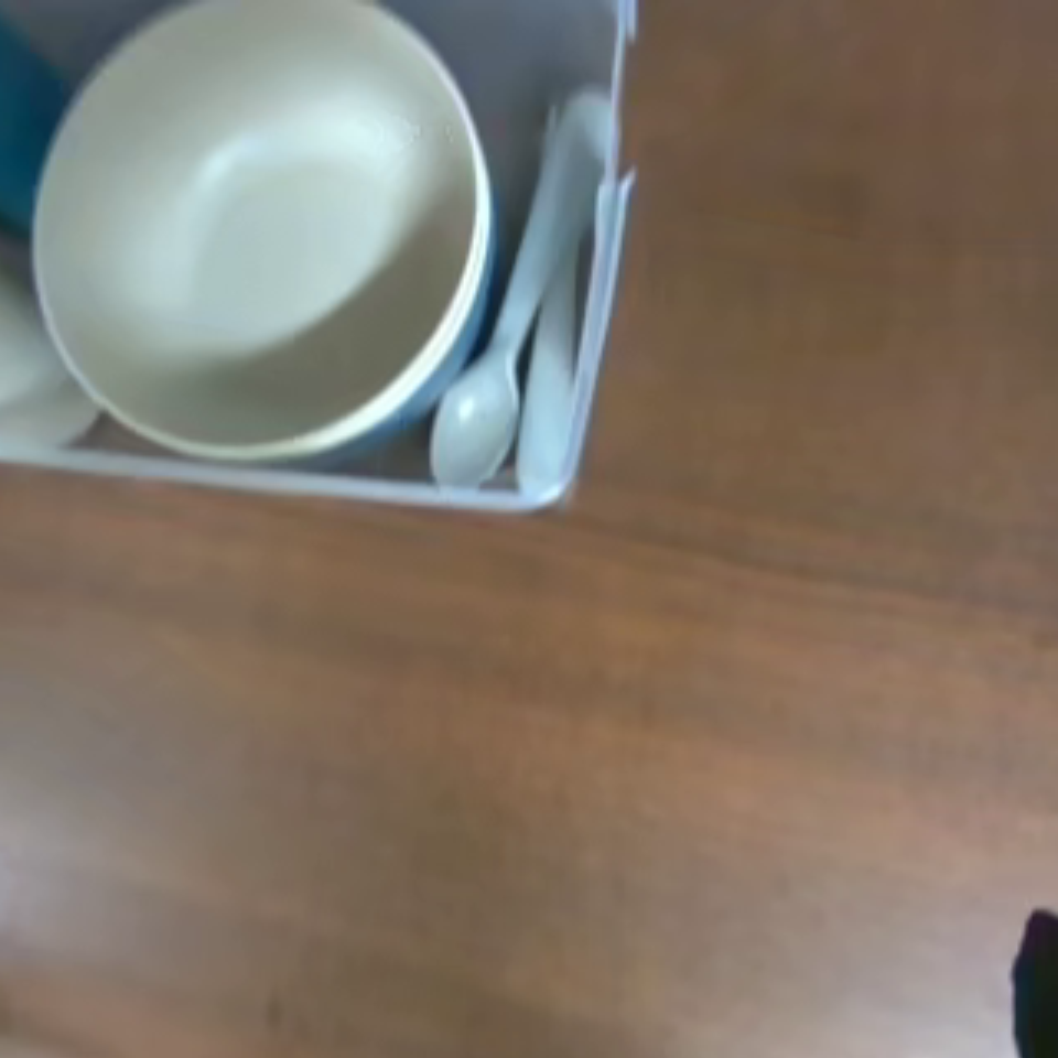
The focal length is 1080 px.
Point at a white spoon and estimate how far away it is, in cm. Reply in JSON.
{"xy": [477, 411], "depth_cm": 43.5}
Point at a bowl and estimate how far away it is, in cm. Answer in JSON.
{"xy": [266, 216], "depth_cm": 44.2}
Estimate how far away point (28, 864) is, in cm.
49.5
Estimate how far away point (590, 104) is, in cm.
40.3
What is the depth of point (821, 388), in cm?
42.1
